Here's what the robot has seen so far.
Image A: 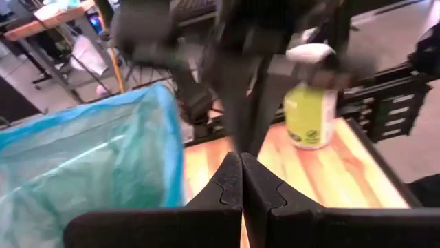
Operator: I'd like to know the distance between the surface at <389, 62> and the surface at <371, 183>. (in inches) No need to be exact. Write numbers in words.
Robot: seventy-four inches
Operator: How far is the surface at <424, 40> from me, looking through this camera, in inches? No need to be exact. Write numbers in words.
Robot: twenty-one inches
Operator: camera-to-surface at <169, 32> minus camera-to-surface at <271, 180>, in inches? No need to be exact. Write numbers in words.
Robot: two inches
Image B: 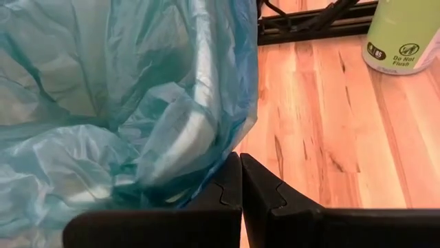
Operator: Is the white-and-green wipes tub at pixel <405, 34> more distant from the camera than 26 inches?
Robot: no
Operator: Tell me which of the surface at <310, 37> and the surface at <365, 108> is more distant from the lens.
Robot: the surface at <310, 37>
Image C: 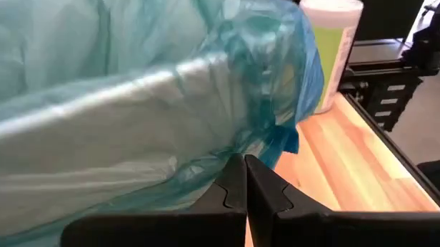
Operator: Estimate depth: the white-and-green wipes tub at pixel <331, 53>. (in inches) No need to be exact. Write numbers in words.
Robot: sixteen inches
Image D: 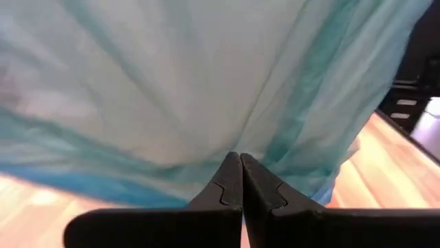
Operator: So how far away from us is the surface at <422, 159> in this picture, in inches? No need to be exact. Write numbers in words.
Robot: fifteen inches
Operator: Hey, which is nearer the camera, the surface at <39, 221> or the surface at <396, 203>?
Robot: the surface at <39, 221>
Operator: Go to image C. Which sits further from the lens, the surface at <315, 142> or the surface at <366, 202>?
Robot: the surface at <315, 142>
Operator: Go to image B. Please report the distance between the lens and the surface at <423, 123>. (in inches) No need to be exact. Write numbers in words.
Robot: thirteen inches
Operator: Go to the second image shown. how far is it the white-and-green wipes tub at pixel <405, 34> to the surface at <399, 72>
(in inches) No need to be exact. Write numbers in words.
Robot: three inches
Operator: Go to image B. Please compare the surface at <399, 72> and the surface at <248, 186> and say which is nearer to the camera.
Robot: the surface at <248, 186>
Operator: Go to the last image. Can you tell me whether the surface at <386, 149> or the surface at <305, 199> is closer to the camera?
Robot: the surface at <305, 199>
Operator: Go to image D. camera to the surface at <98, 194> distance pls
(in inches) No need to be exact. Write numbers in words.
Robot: seven inches
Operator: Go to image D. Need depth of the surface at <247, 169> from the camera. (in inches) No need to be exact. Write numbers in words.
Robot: three inches
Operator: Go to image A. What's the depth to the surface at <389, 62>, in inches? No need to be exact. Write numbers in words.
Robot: seventy-two inches
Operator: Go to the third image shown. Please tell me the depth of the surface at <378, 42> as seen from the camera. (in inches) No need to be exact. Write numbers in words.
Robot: one hundred nine inches
